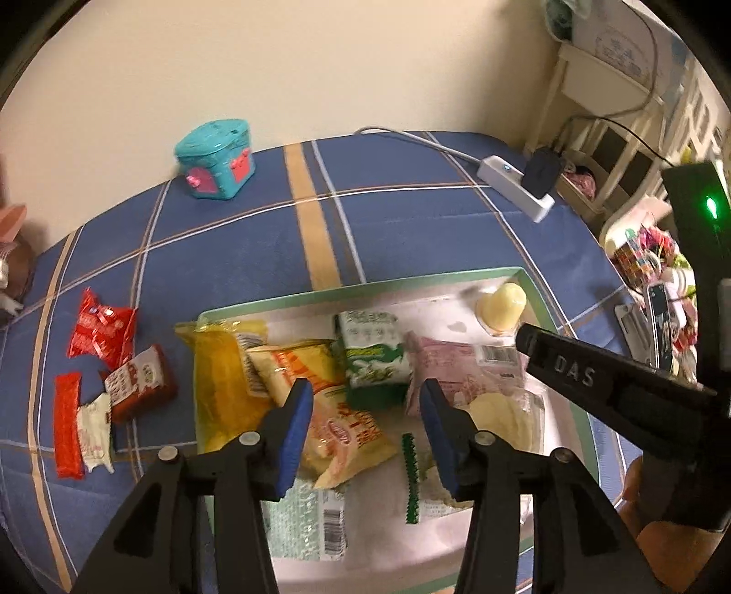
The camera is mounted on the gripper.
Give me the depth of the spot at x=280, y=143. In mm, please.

364 millimetres.

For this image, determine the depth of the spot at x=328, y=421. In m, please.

0.153 metres.

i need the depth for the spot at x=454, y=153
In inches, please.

14.8 inches.

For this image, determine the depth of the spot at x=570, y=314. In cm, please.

25.4 centimetres.

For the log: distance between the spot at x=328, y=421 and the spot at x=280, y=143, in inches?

15.9 inches.

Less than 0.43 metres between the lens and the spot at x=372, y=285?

Yes.

